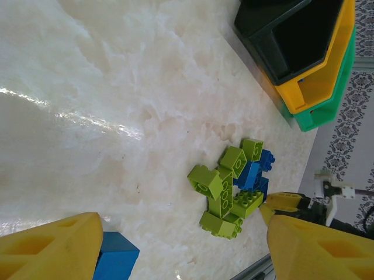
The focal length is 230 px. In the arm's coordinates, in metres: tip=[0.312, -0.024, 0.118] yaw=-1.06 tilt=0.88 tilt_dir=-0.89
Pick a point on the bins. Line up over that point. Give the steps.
Bins: at (318, 82)
Spot straight below the gripper: (68, 159)
Error right in the picture ≈ 0.411 m
Error up in the picture ≈ 0.037 m
Picture right, in the arm's axes = (cos(yaw), sin(yaw)) = (cos(-1.06), sin(-1.06)) = (0.489, -0.872)
Picture up, in the arm's axes = (-sin(yaw), cos(yaw)) = (0.872, 0.489)
Move = error right * picture right + error up * picture up = 0.411 * (0.489, -0.872) + 0.037 * (0.872, 0.489) = (0.233, -0.340) m
New position = tip + move = (0.312, -0.024) + (0.233, -0.340) = (0.545, -0.364) m
Length of the move = sqrt(0.233^2 + (-0.340)^2) = 0.412 m
Already lined up (within 0.02 m)? 0.412 >= 0.02, so no
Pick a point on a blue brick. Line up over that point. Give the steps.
Blue brick: at (115, 259)
Spot straight below the gripper: (68, 159)
Error right in the picture ≈ 0.009 m
Error up in the picture ≈ -0.076 m
Picture right, in the arm's axes = (cos(yaw), sin(yaw)) = (cos(-1.06), sin(-1.06)) = (0.489, -0.872)
Picture up, in the arm's axes = (-sin(yaw), cos(yaw)) = (0.872, 0.489)
Move = error right * picture right + error up * picture up = 0.009 * (0.489, -0.872) + (-0.076) * (0.872, 0.489) = (-0.062, -0.045) m
New position = tip + move = (0.312, -0.024) + (-0.062, -0.045) = (0.250, -0.069) m
Length of the move = sqrt((-0.062)^2 + (-0.045)^2) = 0.077 m
Already lined up (within 0.02 m)? 0.077 >= 0.02, so no
